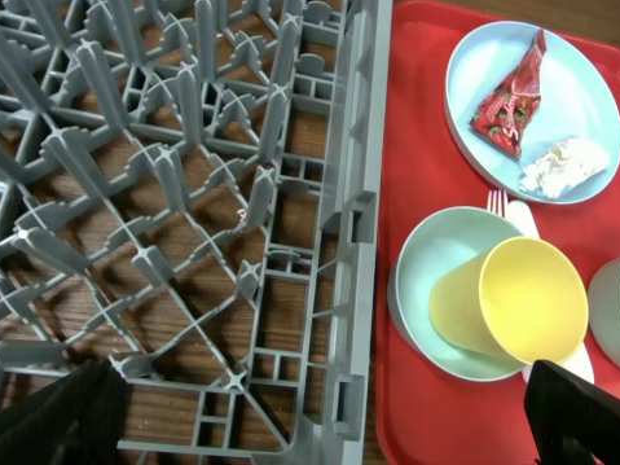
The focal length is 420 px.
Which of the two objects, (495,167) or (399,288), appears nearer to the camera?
(399,288)

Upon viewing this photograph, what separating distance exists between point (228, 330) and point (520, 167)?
289 mm

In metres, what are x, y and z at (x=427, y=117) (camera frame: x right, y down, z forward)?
(0.105, -0.102, 0.369)

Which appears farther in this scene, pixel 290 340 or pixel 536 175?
pixel 536 175

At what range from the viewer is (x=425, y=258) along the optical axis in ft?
1.08

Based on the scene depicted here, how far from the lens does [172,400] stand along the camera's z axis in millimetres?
267

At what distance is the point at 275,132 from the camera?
275 millimetres

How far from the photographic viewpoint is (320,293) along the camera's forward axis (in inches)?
11.79

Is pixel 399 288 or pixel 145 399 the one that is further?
pixel 399 288

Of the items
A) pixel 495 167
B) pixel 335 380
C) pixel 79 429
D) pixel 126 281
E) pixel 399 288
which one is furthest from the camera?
pixel 495 167

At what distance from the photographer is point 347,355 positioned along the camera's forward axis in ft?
0.69

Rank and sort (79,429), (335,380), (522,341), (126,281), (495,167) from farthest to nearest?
(495,167) > (126,281) > (522,341) > (335,380) > (79,429)

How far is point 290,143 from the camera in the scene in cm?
33.5

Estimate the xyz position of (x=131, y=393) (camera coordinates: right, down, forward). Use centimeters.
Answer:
(-11.1, 10.0, 26.5)

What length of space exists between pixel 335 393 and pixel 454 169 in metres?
0.23

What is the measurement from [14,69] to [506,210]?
0.36 metres

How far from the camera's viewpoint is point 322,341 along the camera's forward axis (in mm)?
293

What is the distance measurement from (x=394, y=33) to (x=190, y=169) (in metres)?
0.23

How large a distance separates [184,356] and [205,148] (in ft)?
0.47

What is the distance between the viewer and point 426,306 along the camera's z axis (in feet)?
1.05

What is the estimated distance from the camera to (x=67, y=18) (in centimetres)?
31.3

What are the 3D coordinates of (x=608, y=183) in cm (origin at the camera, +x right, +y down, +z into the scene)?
(28.9, -4.8, 39.2)

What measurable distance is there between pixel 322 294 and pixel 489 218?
13.3 cm
